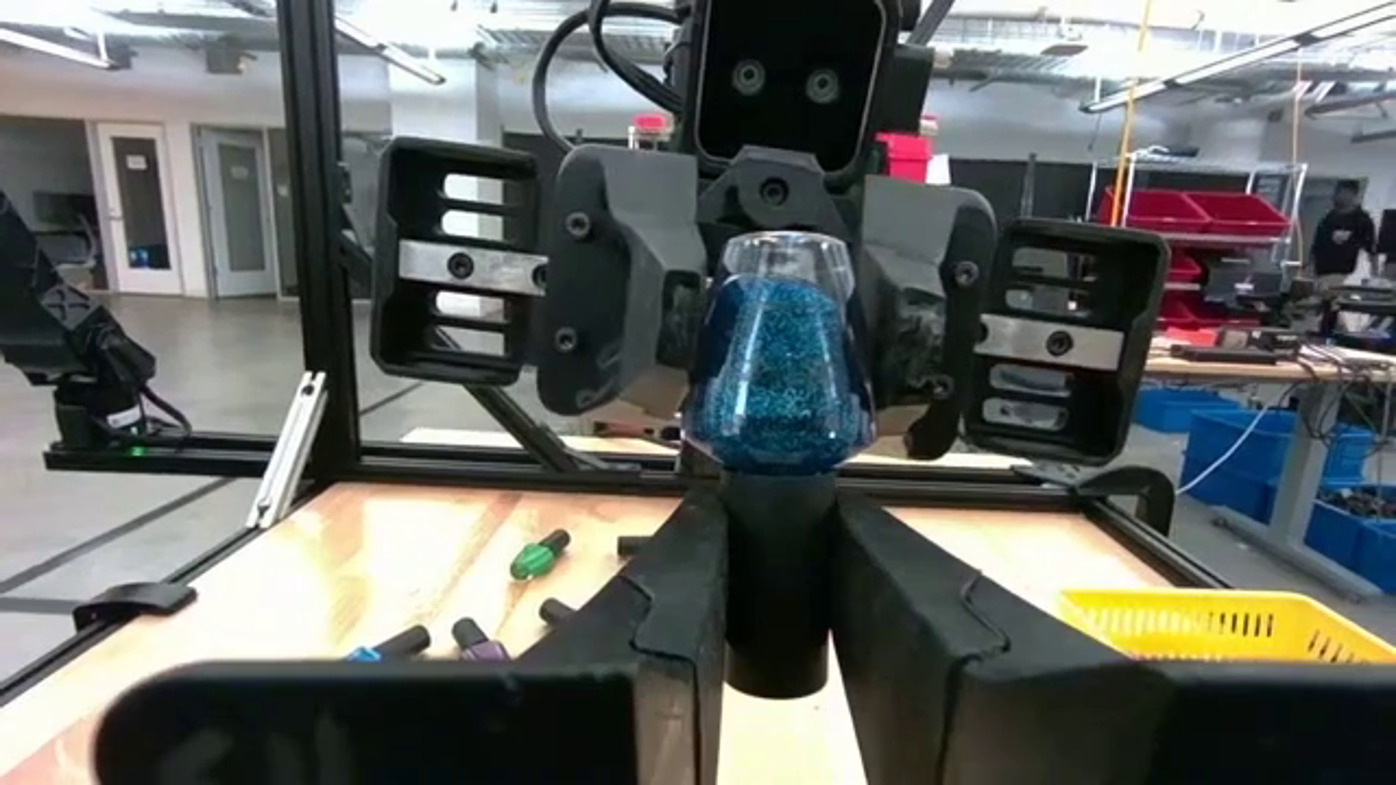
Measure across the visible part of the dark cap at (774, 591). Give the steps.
True size ≈ 3.1 cm
Endpoints: (772, 698), (777, 478)
Size in the image = √((777 − 772)² + (698 − 478)²) = 220 px
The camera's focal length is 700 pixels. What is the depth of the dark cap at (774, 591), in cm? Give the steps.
Depth = focal length × true size ÷ size in the image = 700 × 3.1 ÷ 220 = 9.9 cm
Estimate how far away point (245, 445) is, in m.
0.700
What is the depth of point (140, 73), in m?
4.797
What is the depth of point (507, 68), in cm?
501.9
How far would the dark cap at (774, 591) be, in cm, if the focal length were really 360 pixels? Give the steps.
Depth = focal length × true size ÷ size in the image = 360 × 3.1 ÷ 220 = 5.1 cm
